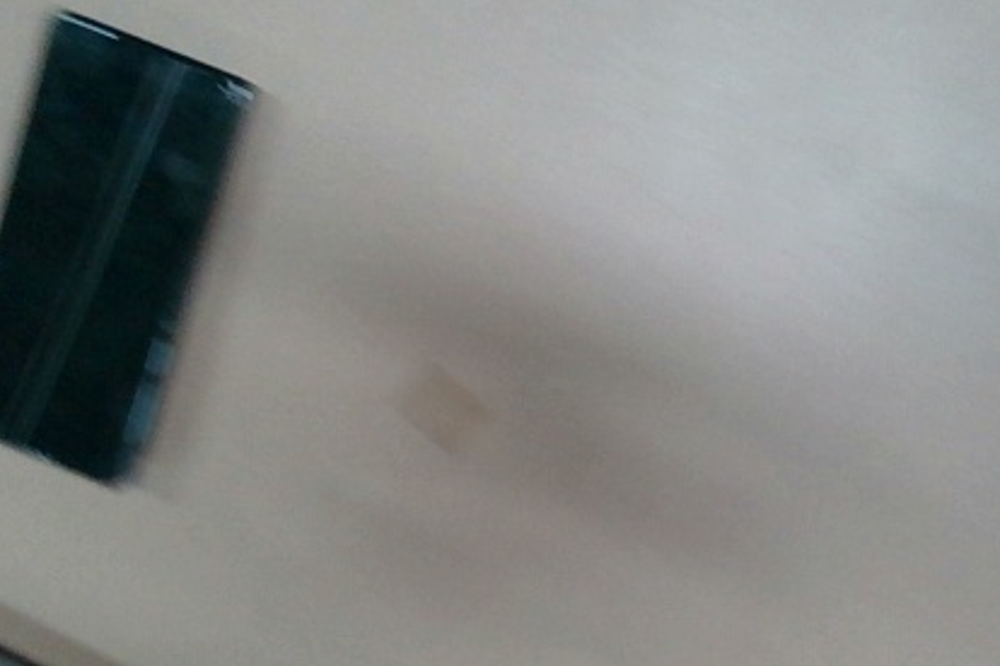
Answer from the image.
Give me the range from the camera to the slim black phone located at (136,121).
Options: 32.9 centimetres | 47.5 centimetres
32.9 centimetres
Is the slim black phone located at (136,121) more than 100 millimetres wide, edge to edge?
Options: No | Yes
No
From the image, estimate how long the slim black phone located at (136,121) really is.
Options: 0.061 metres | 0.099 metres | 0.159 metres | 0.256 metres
0.159 metres
